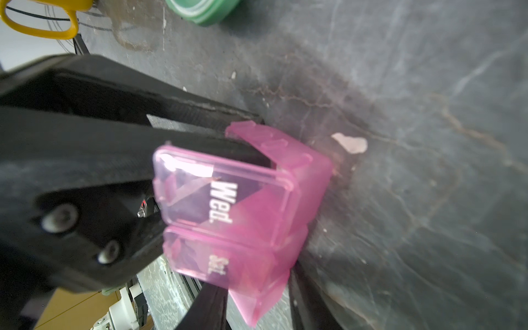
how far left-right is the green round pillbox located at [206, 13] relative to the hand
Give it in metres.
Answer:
For the green round pillbox located at [206, 13]: 0.02 metres left.
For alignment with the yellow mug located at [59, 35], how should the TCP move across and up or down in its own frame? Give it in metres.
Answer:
To center the yellow mug located at [59, 35] on the tool axis, the gripper moves 0.26 metres left and 0.12 metres up.
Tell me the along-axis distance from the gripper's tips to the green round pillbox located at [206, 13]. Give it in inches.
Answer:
Roughly 1 inch ahead of the tips.
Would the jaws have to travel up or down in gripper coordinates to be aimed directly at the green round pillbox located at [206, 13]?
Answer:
To aim directly at the green round pillbox located at [206, 13], the end effector must shift, in its own frame, up.
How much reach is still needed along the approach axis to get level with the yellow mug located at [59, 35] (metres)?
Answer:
Still 0.22 metres.
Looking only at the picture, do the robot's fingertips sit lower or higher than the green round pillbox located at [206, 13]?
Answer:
In the picture, the robot's fingertips appear lower than the green round pillbox located at [206, 13].
